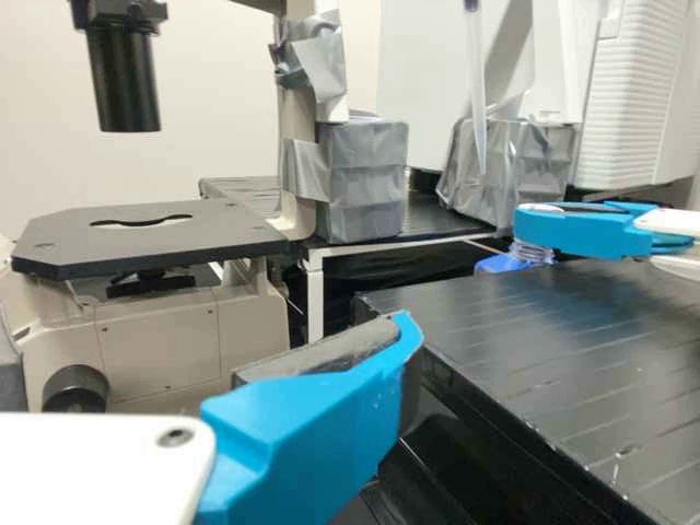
Question: Let me know the depth of the bottle @ (533, 255). (Unit: centimeters) Roughly is fine. Spell it out.
Answer: Forty-two centimetres

Question: Checking: how far is the spot at (254, 89) from my camera right now? (Unit: centimeters) Roughly is fine. Spell it out.
Answer: One hundred fourteen centimetres

Question: distance from camera to the spot at (541, 65)? (Unit: centimeters) Roughly is fine. Spell it out.
Answer: Fifty-one centimetres

Question: Estimate the camera's range to the spot at (116, 412). (Unit: centimeters) Roughly is fine. Spell it out.
Answer: Thirty-eight centimetres

